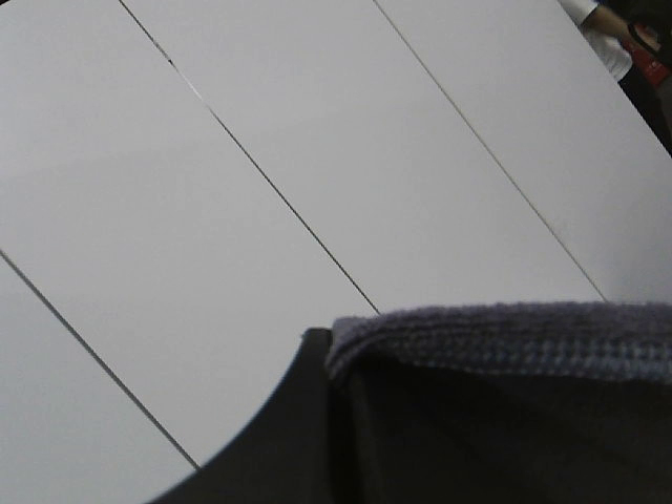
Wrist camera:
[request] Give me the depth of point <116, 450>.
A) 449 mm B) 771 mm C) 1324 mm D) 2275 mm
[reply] B
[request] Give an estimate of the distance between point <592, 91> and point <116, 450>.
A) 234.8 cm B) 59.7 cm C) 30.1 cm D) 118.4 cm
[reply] D
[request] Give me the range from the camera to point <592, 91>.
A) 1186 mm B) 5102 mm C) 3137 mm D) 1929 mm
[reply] A
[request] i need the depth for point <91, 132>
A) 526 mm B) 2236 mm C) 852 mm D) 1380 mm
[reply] C
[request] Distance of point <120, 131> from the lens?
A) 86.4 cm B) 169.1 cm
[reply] A
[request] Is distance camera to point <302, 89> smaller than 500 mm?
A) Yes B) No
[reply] B
